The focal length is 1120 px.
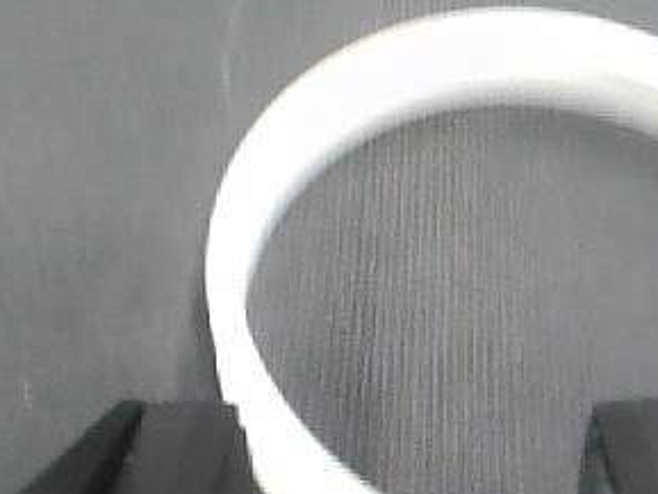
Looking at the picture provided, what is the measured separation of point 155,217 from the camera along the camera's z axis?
11.73 inches

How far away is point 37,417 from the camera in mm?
266

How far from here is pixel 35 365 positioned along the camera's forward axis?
27.4 cm

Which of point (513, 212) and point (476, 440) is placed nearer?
point (476, 440)

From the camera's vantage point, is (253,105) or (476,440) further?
(253,105)

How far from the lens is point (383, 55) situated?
0.302 metres

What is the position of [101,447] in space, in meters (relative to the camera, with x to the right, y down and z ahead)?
(-0.020, 0.018, 0.104)

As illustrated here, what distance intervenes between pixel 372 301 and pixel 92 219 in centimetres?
7.6

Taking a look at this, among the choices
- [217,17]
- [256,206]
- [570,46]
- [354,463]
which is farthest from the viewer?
[217,17]

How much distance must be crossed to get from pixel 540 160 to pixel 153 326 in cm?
11.4

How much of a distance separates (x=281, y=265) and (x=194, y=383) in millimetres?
39

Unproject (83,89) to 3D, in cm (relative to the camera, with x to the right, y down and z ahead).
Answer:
(-7.0, -4.5, 32.2)

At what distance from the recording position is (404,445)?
0.264 meters

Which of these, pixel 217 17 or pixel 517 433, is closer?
pixel 517 433

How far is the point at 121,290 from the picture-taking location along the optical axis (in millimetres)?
285

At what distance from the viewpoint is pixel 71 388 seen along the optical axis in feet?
0.887

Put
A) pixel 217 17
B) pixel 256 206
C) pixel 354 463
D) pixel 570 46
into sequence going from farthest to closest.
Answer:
pixel 217 17, pixel 570 46, pixel 256 206, pixel 354 463

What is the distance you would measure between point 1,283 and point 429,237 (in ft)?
0.352

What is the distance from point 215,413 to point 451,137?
0.216 metres

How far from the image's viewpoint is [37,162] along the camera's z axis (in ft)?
1.009

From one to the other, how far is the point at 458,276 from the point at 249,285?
53 millimetres

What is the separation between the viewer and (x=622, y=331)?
0.923ft

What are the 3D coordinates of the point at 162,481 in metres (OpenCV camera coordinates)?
(-0.014, 0.019, 0.098)
